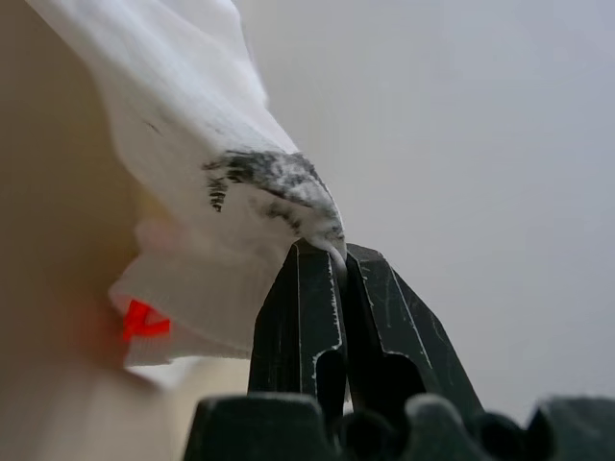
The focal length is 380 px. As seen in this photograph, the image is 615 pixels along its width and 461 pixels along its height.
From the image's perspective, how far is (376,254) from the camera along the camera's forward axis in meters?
0.076

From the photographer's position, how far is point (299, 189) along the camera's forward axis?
0.234ft

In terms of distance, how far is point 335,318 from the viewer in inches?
2.44

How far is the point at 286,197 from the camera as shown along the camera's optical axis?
0.236ft

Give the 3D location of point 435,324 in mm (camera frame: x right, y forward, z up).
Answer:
(23, 65, -16)

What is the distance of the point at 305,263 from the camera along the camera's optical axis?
7.1cm

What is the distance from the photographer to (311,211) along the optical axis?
72 mm

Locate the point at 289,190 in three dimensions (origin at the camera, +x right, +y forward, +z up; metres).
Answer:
(-0.002, 0.071, 0.007)

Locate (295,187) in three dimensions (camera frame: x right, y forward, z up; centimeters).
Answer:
(-0.1, 7.1, 0.8)

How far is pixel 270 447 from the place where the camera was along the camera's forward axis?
0.047 m

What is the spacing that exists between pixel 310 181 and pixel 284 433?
4.3 centimetres

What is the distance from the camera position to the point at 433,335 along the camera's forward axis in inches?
2.47

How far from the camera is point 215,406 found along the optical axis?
4.9 centimetres
